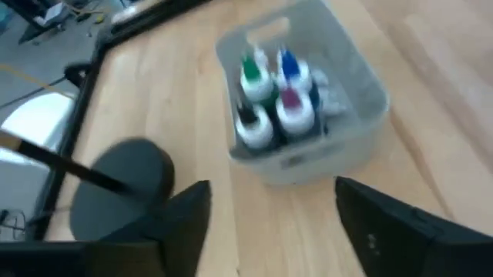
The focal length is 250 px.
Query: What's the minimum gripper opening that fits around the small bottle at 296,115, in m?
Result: 0.027 m
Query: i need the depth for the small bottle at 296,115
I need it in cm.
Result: 19.0 cm
